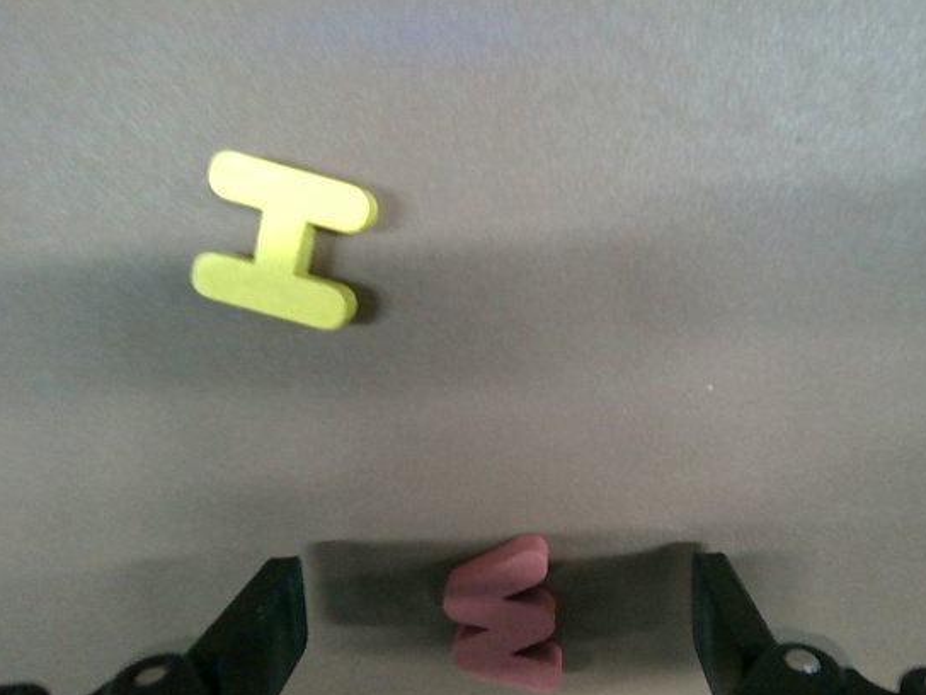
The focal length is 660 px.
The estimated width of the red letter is 0.022 metres.
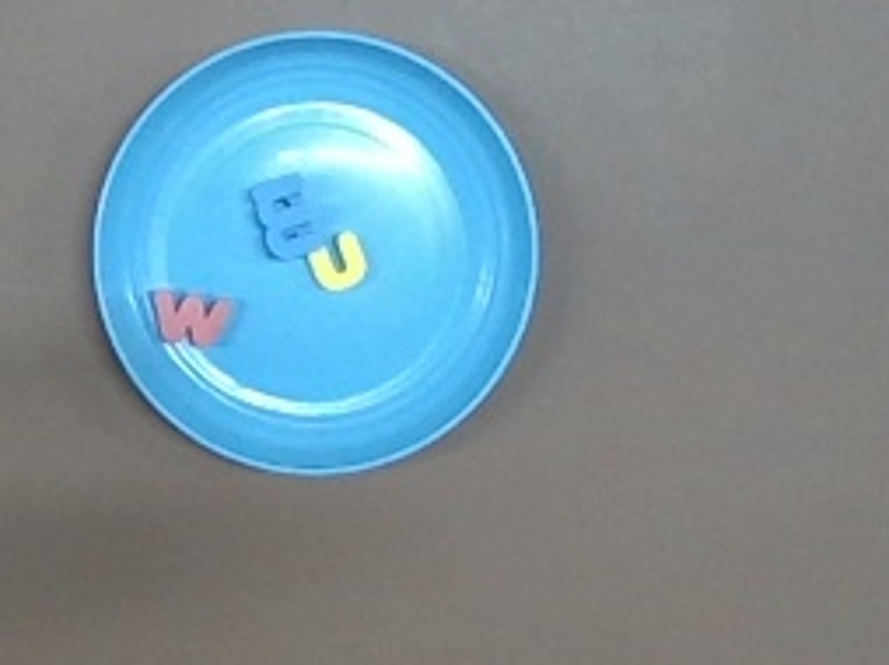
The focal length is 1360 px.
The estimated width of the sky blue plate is 0.199 metres.
